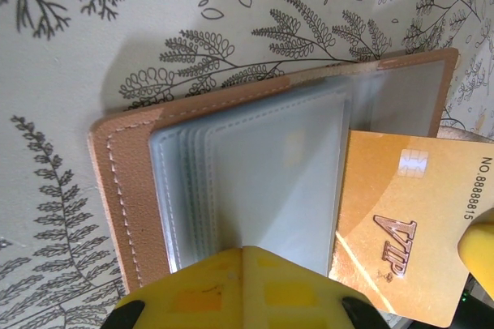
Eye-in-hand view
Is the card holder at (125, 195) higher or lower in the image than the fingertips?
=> higher
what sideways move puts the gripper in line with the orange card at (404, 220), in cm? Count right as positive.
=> 6.0
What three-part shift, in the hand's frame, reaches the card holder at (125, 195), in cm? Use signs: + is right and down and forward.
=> (-2.7, -3.1, -0.9)
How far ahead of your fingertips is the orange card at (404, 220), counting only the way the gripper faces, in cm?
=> 2.4
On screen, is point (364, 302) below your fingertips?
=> yes
